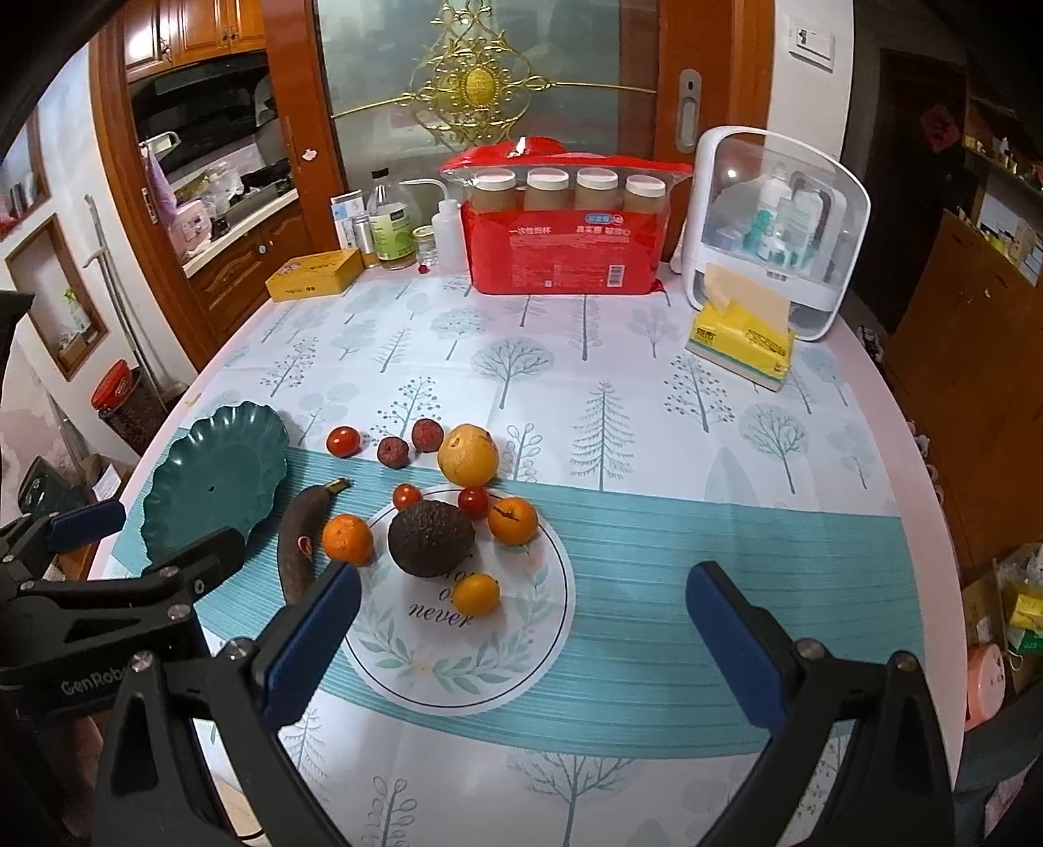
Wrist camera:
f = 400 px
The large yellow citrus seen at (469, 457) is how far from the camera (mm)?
332 mm
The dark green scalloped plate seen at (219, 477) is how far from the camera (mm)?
372 mm
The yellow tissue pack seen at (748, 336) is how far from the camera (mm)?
413 mm
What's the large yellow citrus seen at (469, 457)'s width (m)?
0.053 m
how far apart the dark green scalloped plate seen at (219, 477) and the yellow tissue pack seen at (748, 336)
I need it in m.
0.655 m
